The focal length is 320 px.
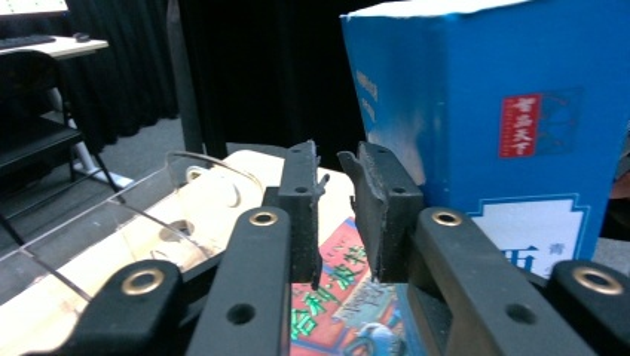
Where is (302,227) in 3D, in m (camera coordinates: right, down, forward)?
(-0.003, 0.013, 0.086)

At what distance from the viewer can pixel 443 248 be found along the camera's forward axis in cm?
6.6

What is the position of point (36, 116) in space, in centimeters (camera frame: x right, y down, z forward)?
(-136.6, -30.5, 156.9)

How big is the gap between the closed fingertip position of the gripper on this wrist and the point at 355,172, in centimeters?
1.5

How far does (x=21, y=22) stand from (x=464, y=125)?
2348mm

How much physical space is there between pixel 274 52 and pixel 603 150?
4.410 feet

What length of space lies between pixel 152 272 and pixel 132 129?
102.43 inches

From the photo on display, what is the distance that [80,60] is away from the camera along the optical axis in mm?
1873

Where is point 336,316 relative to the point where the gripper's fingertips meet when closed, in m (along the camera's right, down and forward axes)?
(0.013, 0.118, 0.157)

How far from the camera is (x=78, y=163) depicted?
6.149 ft

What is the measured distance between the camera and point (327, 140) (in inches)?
54.77

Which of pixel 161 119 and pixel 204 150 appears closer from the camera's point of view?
pixel 204 150

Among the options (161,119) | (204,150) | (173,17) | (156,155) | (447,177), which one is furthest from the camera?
(161,119)

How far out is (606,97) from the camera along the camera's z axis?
0.264 ft

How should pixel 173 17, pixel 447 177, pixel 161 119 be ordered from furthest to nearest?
pixel 161 119 → pixel 173 17 → pixel 447 177

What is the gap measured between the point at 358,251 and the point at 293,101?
1.133 meters

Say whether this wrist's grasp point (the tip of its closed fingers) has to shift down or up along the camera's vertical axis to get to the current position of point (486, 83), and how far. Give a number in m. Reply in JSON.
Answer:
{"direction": "up", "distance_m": 0.019}

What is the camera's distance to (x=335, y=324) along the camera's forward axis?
259mm

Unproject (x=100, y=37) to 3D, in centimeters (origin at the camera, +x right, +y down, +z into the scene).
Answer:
(-134.4, -88.2, 200.2)

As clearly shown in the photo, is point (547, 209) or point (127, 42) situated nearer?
point (547, 209)

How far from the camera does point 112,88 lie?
2.113 metres

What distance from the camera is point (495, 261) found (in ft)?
0.203

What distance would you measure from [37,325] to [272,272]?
41.3 centimetres

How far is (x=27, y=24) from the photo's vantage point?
1.680 metres

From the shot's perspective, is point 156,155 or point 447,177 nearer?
point 447,177

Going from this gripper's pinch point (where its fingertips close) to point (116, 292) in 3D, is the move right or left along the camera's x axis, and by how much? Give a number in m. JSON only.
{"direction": "left", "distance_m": 0.039}

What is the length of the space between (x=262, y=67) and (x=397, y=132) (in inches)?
54.24
